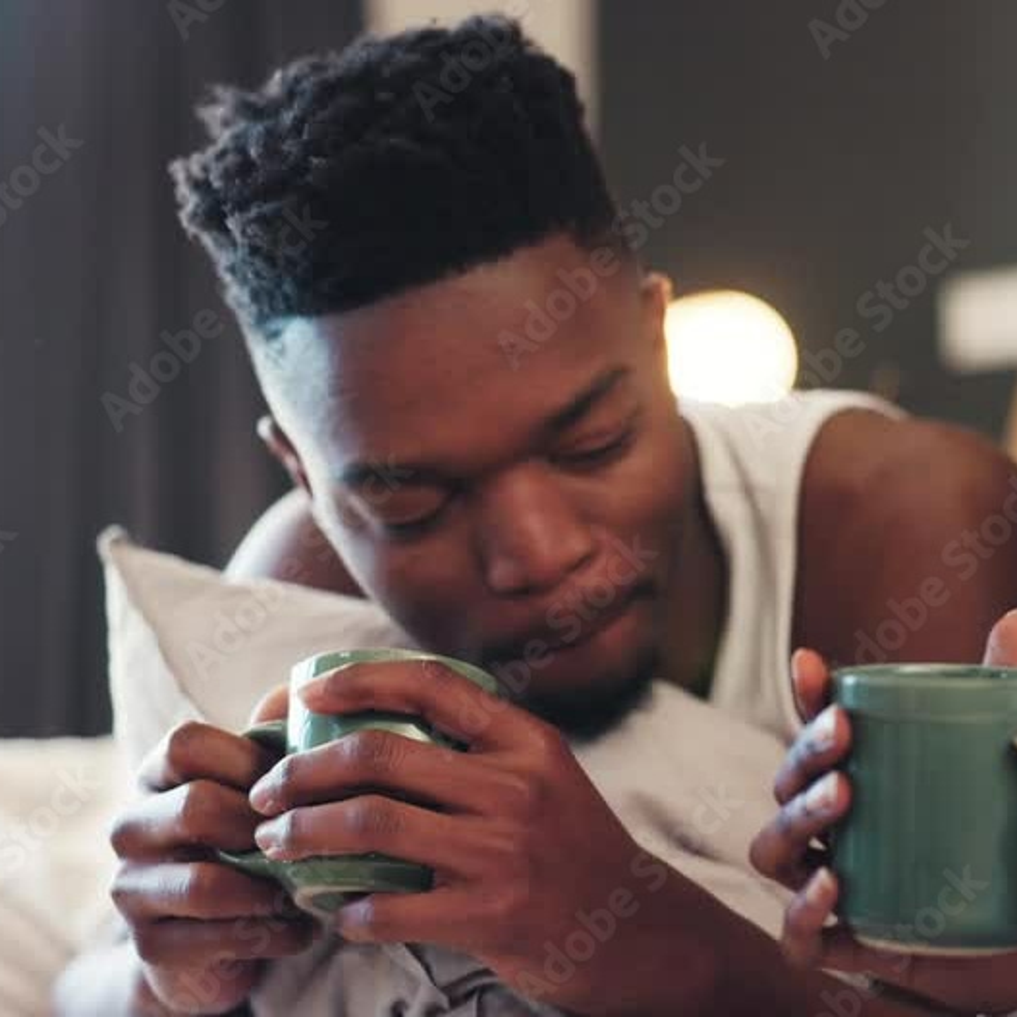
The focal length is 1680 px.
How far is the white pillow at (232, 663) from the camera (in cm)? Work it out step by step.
Opposite edges: (107, 643), (404, 643)
True span ~ 24.0 cm
Span in the image = 404 - 107 = 297 px
Distance from the camera = focal length * true span / span in the image = 1680 * 24.0 / 297 = 135.8 cm
